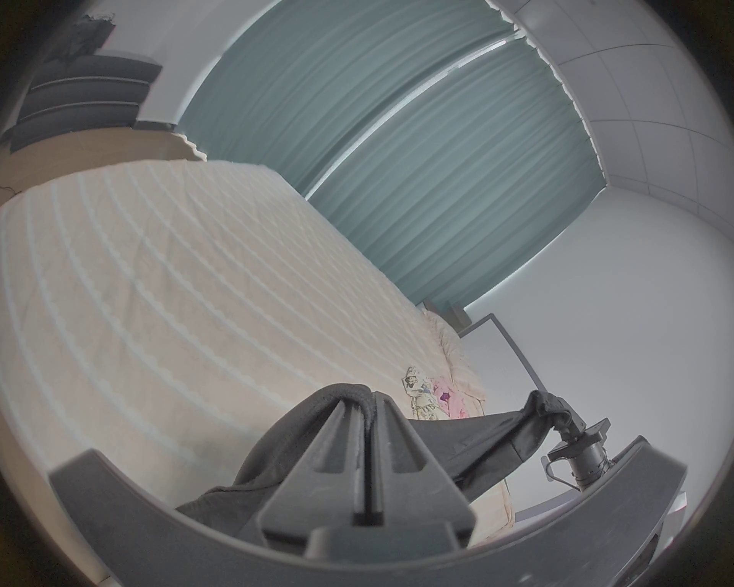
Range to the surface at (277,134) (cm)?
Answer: Roughly 119.2 cm.
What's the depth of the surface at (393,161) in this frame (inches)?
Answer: 51.1 in, roughly.
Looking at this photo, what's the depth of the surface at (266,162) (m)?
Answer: Close to 1.298 m.
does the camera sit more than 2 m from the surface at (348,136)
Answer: No.
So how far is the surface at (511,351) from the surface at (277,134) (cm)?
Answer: Somewhere around 240.0 cm.
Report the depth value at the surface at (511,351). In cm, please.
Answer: That's 122.4 cm.
